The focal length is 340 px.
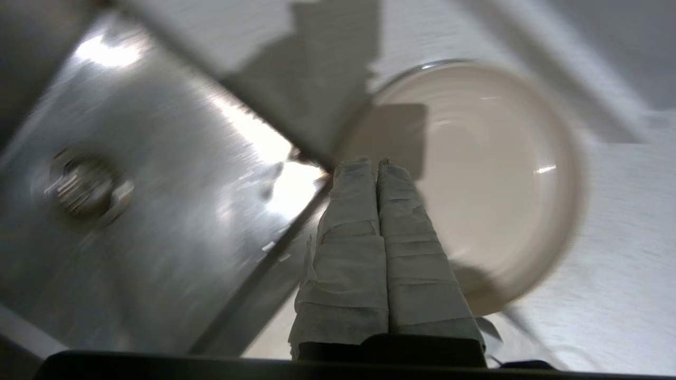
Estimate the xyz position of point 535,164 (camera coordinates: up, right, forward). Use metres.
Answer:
(0.021, 0.164, 0.285)

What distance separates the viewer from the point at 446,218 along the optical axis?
0.295 meters

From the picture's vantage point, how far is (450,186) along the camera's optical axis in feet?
0.959

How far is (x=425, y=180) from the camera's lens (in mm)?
292

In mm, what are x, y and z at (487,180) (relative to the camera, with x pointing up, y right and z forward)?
(8, 126, 290)

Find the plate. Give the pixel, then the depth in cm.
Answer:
[475, 179], 29.1 cm

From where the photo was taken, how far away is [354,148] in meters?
0.283

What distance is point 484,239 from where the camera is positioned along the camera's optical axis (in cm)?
29.6

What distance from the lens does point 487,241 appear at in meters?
0.296

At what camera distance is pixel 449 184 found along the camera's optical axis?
11.50 inches

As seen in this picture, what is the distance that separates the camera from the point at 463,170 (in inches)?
11.43
